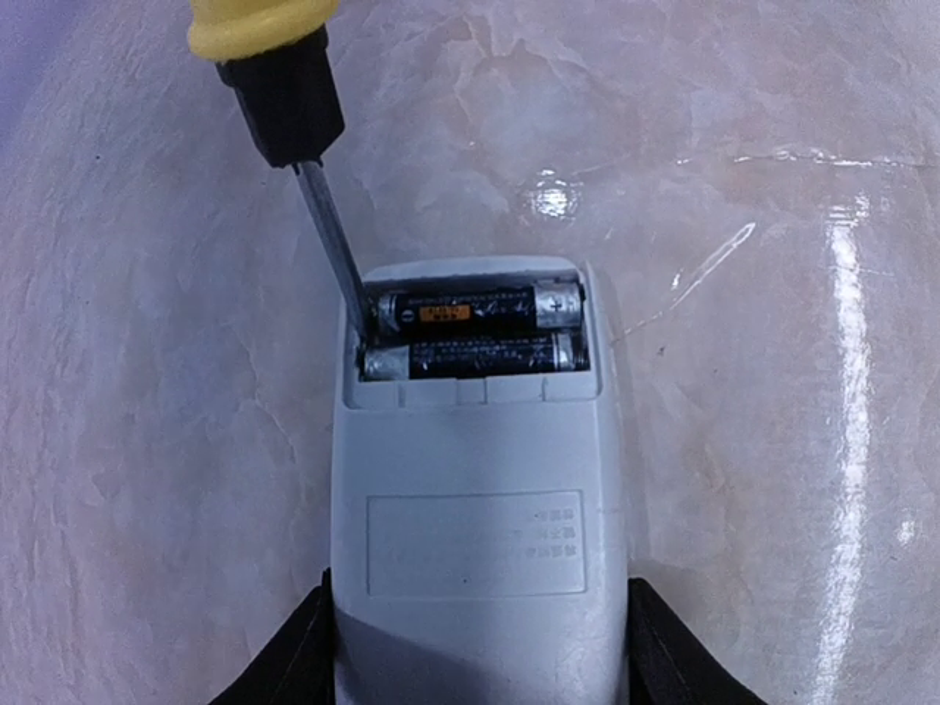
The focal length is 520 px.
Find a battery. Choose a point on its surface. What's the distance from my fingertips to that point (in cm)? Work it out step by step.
Where the fingertips would meet: at (477, 610), depth ≈ 9.4 cm
Battery: at (544, 304), depth ≈ 10.5 cm
Ahead = object depth − fingertip depth = 10.5 − 9.4 = 1.1 cm
Right of the fingertips ≈ 1.3 cm
Down from the fingertips ≈ -6.1 cm
Straight-line distance = √(ahead² + right² + down²) = √(1.1² + 1.3² + (-6.1)²) = 6.3 cm
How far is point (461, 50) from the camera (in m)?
0.146
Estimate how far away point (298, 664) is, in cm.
6.7
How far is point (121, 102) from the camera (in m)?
0.230
